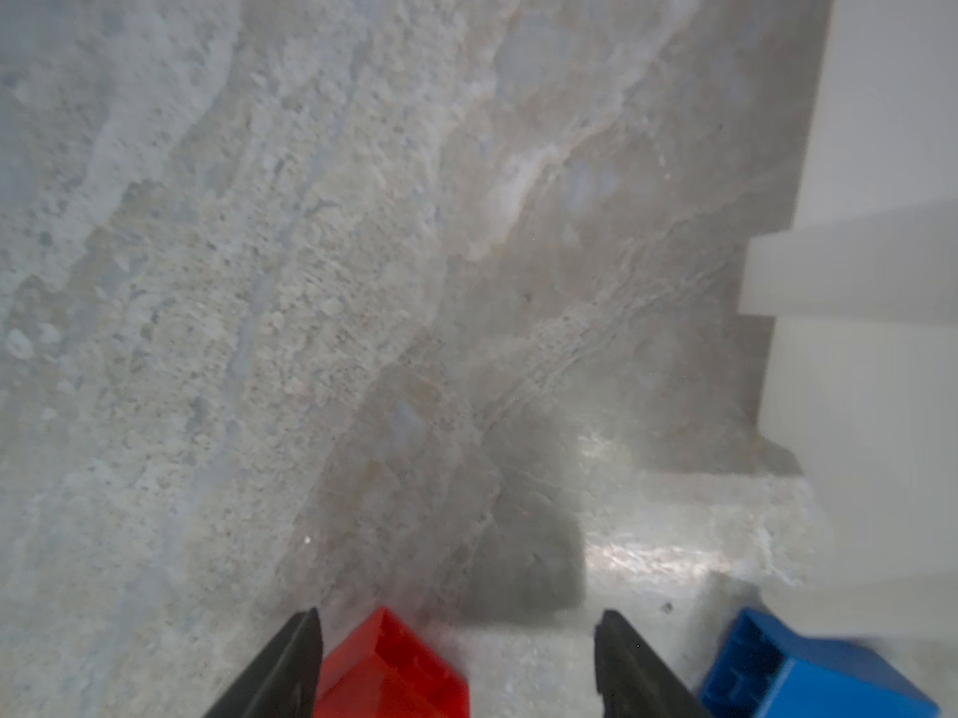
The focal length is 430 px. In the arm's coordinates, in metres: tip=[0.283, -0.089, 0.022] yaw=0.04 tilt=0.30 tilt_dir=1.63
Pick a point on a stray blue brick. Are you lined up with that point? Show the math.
Stray blue brick: at (806, 698)
Where the gripper would land: (459, 597)
Offset right in the picture ≈ 0.075 m
Offset up in the picture ≈ -0.013 m
Picture right, in the arm's axes = (cos(yaw), sin(yaw)) = (cos(0.04), sin(0.04)) = (0.999, 0.040)
Picture up, in the arm's axes = (-sin(yaw), cos(yaw)) = (-0.040, 0.999)
Move = offset right × picture right + offset up × picture up = 0.075 × (0.999, 0.040) + (-0.013) × (-0.040, 0.999) = (0.075, -0.010) m
Goal = tip + move = (0.283, -0.089) + (0.075, -0.010) = (0.358, -0.099) m
Length of the move = √(0.075² + (-0.010)²) = 0.076 m
Lined up (within 0.02 m)? 0.076 ≥ 0.02, so no
